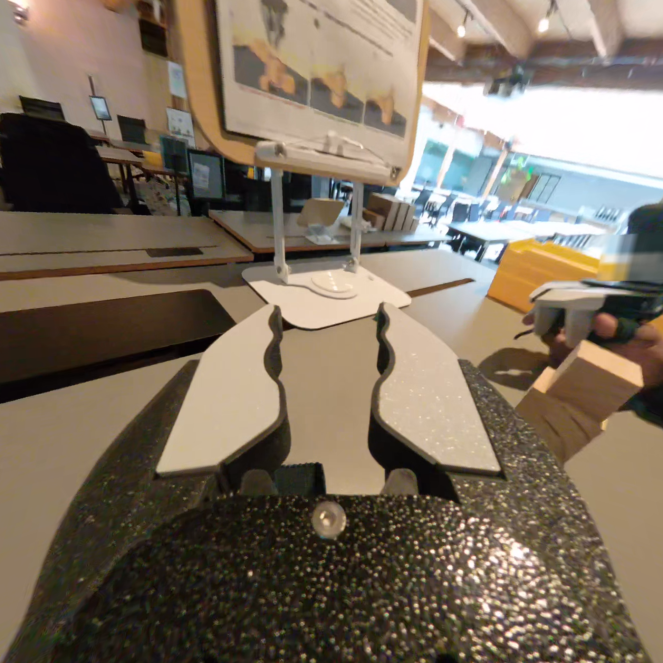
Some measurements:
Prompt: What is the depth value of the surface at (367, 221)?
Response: 100.3 inches

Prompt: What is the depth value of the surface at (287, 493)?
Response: 6.5 inches

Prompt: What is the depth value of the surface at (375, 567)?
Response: 1.7 inches

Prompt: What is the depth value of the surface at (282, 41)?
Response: 10.7 inches

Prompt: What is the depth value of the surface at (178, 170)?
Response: 111.6 inches

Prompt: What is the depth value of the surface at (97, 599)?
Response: 1.6 inches

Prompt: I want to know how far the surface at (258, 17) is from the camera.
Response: 9.9 inches

